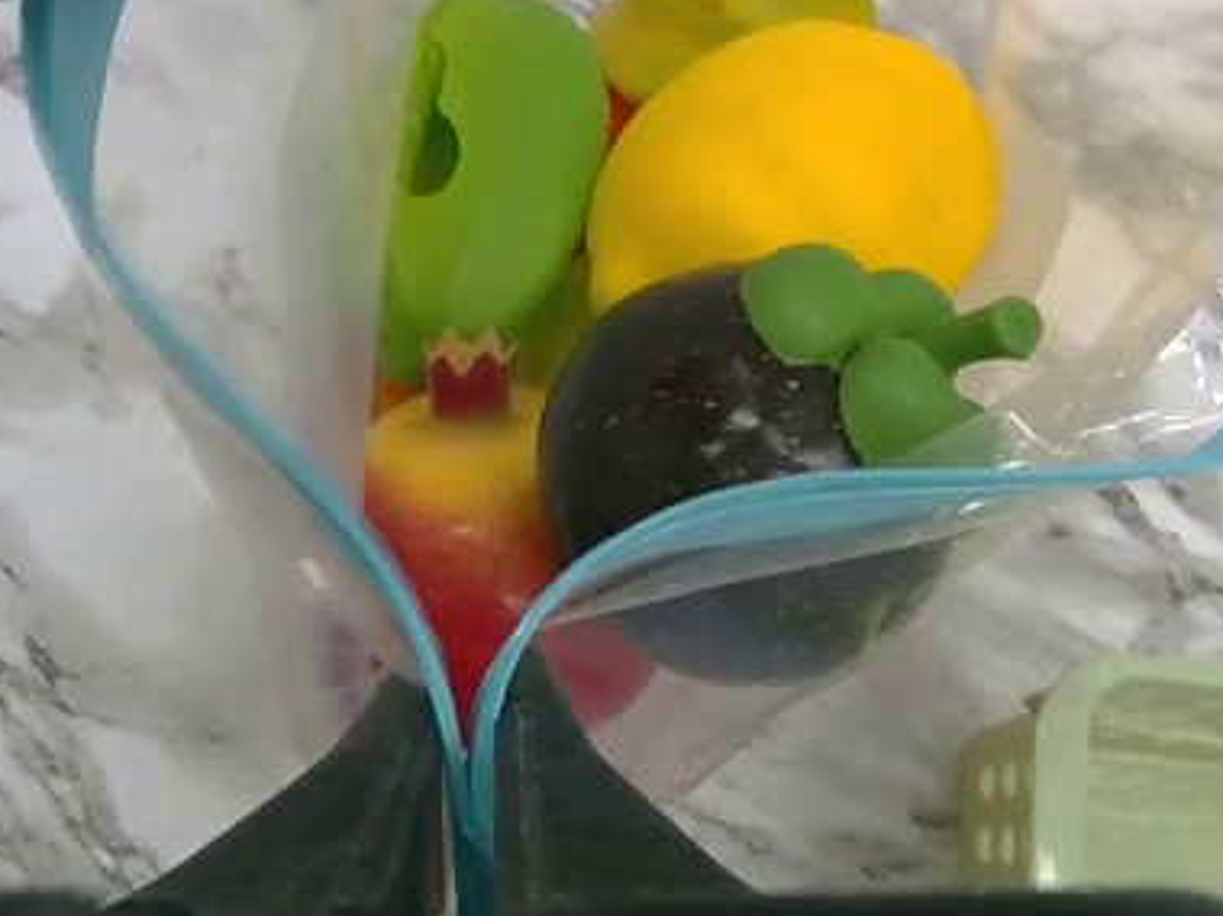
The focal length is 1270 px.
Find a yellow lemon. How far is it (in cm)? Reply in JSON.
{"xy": [811, 133], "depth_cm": 21.0}
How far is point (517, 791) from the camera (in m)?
0.099
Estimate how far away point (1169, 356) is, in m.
0.352
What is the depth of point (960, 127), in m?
0.222
